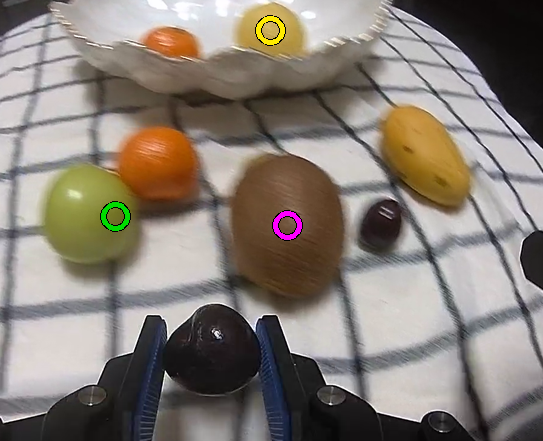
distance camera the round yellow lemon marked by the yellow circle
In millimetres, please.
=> About 241 mm
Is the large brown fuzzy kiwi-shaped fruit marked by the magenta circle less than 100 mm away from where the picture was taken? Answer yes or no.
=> No
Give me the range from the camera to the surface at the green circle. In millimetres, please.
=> About 158 mm
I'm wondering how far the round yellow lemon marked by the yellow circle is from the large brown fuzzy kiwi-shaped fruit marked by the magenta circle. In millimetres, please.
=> About 164 mm
